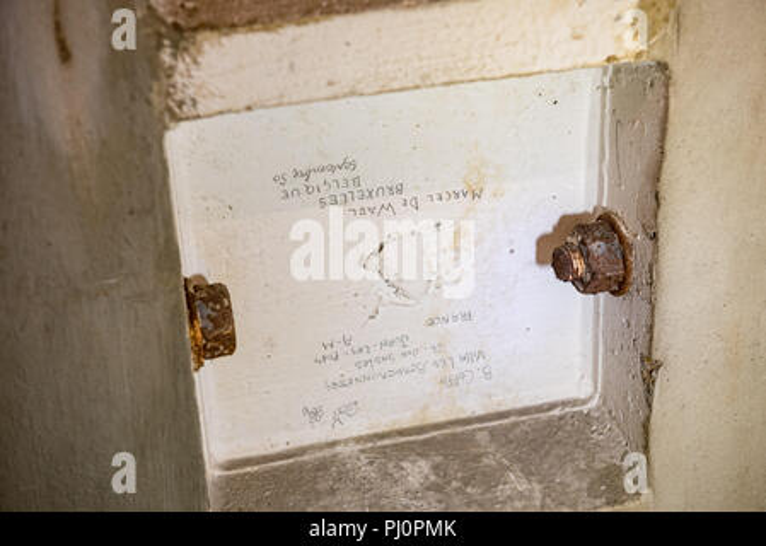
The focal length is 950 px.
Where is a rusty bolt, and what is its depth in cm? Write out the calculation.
Pixel: (208, 319)
Endpoints: (202, 278), (214, 357)
Span in pixels = √((214 − 202)² + (357 − 278)²) = 80 px
Physical span ≈ 3.8 cm
Distance from the camera = focal length × physical span / span in pixels = 950 × 3.8 / 80 = 45.1 cm
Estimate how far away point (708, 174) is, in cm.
45.0
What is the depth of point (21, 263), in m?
0.396
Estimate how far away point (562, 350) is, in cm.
56.9
